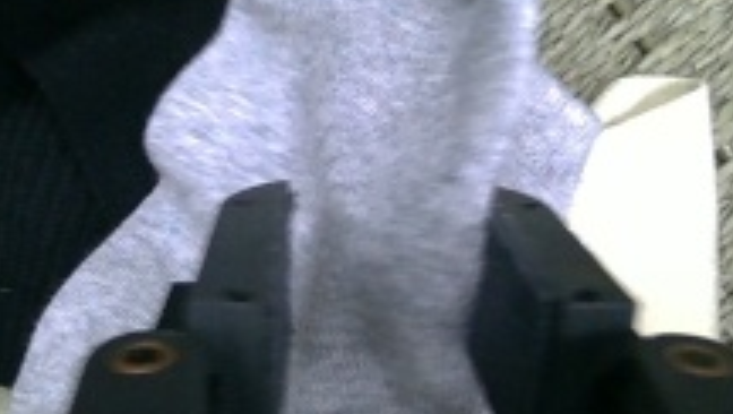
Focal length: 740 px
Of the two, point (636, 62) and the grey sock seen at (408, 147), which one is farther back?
point (636, 62)
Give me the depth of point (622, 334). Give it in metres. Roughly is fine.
0.08
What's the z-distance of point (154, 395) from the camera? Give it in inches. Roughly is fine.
3
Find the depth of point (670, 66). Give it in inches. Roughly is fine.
7
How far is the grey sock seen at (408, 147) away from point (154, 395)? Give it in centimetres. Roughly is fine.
6
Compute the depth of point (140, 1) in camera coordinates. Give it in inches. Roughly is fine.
5
